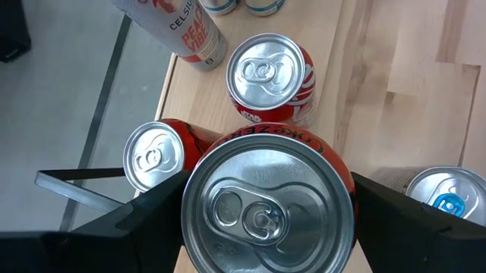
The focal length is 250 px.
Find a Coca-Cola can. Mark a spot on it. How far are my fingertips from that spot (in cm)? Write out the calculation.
Where the fingertips would meet: at (267, 181), depth ~ 11.0 cm
Coca-Cola can: at (270, 74), depth ~ 16.4 cm
Forward = object depth - fingertip depth = 16.4 - 11.0 = 5.4 cm
Right of the fingertips ~ 0.7 cm
Down from the fingertips ~ -6.2 cm
Distance = sqrt(forward**2 + right**2 + down**2) = sqrt(5.4**2 + 0.7**2 + (-6.2)**2) = 8.3 cm
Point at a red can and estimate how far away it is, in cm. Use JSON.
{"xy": [168, 143], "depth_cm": 18.2}
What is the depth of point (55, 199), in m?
1.550
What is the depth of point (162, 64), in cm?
143.3
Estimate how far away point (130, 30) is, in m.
1.529
